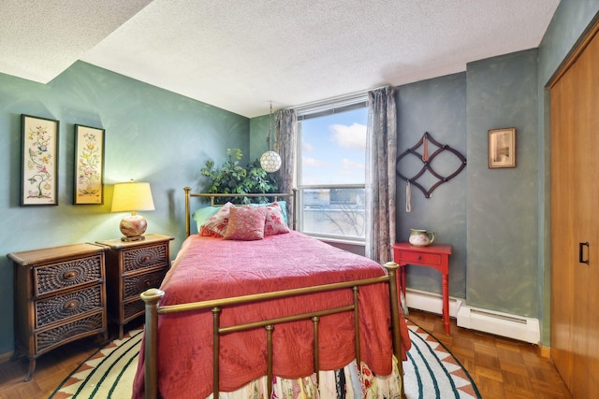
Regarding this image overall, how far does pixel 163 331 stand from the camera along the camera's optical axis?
1.24 metres

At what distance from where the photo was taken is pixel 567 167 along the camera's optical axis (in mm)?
1782

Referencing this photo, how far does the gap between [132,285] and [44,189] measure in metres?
1.11

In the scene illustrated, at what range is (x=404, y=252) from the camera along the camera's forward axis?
2.81m

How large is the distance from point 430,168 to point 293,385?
2.60 metres

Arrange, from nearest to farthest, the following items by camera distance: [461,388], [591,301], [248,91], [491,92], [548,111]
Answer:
[591,301], [461,388], [548,111], [491,92], [248,91]

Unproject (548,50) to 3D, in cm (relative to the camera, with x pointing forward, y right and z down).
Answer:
(206, 193, -115)

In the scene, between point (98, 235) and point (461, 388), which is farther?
point (98, 235)

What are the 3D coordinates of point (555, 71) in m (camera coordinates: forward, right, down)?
(1.89, 1.82, -0.91)

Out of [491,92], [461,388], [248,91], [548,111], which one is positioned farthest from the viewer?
[248,91]

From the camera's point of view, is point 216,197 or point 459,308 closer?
point 459,308

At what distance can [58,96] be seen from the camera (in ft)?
7.80

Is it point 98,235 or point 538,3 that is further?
point 98,235

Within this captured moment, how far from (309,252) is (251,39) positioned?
184cm

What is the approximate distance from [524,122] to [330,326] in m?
2.52

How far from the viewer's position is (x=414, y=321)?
279cm

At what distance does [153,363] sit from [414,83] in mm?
3493

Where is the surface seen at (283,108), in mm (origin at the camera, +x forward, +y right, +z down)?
(4066, -251, -1390)

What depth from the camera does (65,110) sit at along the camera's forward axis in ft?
7.96

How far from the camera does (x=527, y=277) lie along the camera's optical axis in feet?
7.93

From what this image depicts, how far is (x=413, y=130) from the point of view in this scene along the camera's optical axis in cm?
315

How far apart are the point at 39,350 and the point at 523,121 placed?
171 inches

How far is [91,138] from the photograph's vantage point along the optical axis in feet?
8.45
